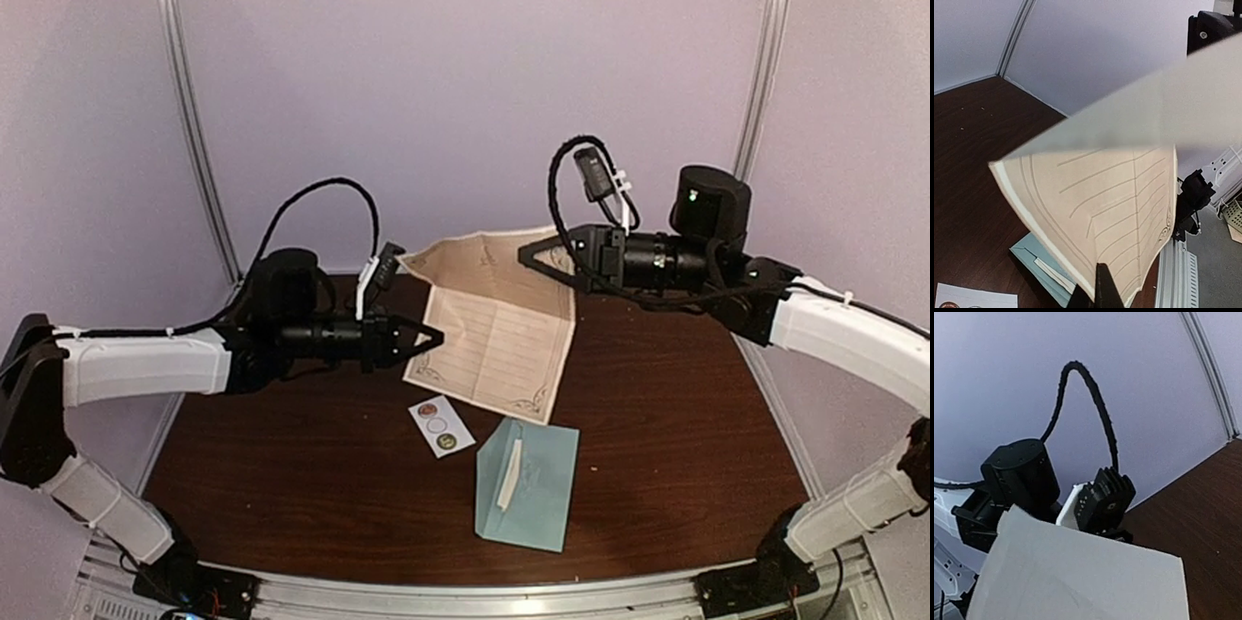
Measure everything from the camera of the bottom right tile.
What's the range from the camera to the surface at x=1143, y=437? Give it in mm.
806 mm
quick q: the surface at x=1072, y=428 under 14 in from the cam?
no
